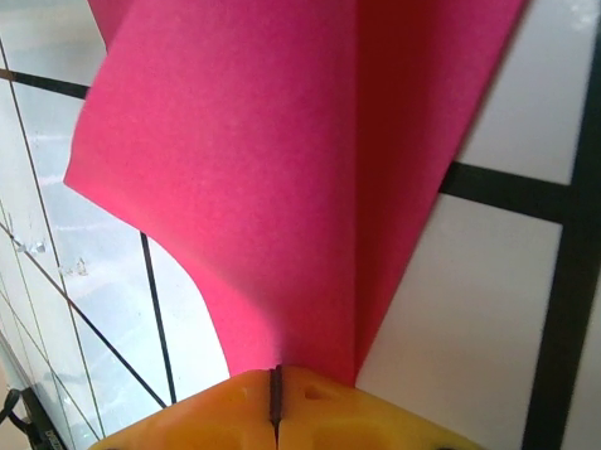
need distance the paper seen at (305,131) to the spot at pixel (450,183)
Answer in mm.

19 millimetres

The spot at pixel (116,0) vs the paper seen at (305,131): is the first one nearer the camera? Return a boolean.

false

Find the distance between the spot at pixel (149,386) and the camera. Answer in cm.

16.7 centimetres

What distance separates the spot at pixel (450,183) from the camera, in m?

0.056 metres

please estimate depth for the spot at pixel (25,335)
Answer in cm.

38.2 centimetres

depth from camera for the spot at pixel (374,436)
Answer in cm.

7.1 centimetres

